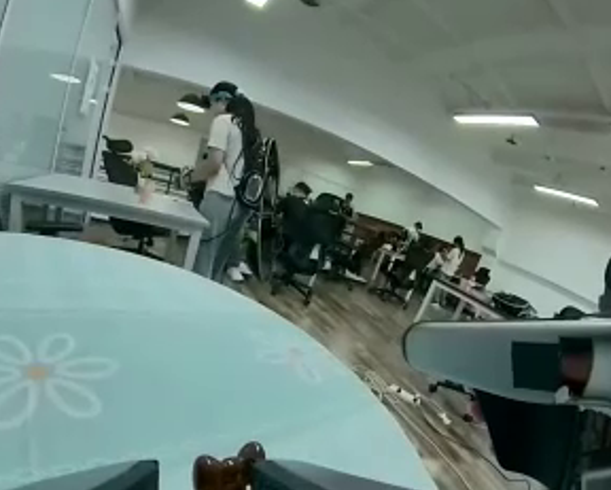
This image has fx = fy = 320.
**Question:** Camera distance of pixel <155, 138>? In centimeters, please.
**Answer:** The depth is 470.4 cm.

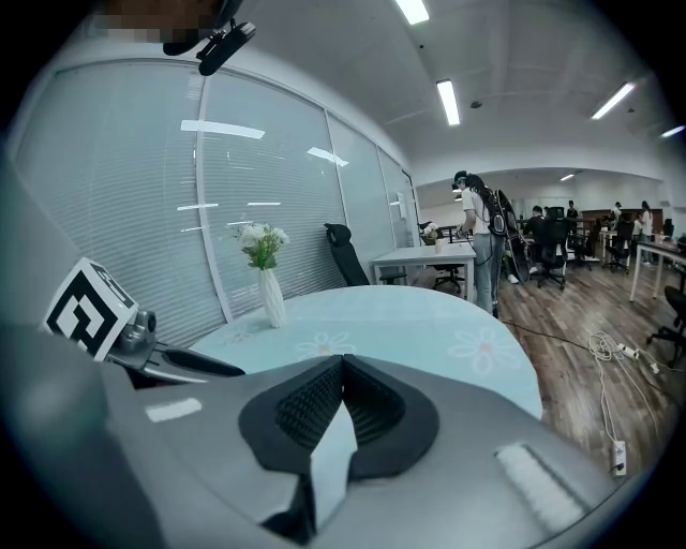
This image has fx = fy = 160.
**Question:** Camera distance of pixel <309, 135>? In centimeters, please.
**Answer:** The depth is 104.9 cm.

